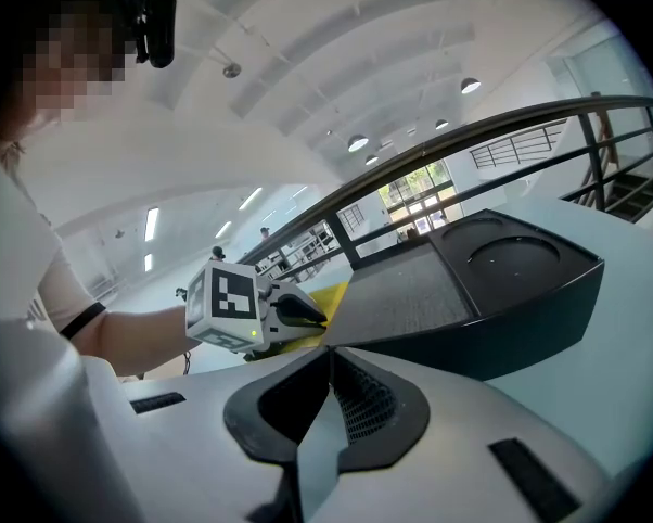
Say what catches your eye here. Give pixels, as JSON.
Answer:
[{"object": "box", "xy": [504, 273]}]

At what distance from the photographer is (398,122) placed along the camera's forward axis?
416.2 centimetres

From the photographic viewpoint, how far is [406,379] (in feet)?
0.194

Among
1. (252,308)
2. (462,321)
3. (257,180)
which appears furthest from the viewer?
(257,180)

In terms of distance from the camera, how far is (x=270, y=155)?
3.032 m

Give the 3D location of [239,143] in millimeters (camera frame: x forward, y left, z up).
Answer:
(2349, 1536, 2065)

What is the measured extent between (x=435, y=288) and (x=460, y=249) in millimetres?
56

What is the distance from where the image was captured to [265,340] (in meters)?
0.189

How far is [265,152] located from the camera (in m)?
2.898

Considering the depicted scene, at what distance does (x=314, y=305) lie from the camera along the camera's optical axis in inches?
10.51

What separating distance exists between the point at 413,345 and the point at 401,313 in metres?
0.039

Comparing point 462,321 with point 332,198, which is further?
point 332,198

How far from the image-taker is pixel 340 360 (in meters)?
0.091

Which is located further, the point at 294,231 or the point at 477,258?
the point at 294,231

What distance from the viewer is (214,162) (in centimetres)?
191.6

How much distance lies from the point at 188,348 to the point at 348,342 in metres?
0.226

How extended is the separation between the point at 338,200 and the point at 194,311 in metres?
0.616

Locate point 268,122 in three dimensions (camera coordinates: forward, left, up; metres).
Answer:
(2.958, 1.317, 3.131)
